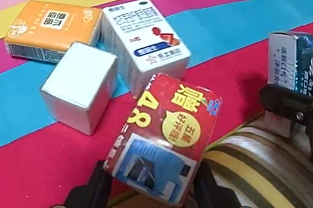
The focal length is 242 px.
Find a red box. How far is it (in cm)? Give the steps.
Pixel: (165, 135)
Opposite edges: (126, 121), (203, 153)
Size in pixels = sqrt((203 - 126)^2 + (153 - 121)^2) = 83 px
Physical size: about 3.9 cm
Distance from the camera = focal length * physical size / size in pixels = 242 * 3.9 / 83 = 11.4 cm
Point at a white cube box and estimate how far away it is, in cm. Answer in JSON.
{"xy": [81, 89], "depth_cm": 13.8}
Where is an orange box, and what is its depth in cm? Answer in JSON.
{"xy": [51, 30], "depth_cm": 17.0}
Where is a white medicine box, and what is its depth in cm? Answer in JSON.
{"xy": [145, 48], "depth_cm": 16.1}
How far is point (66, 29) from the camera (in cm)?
17.2
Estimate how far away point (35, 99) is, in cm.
17.1
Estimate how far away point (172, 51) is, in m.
0.164
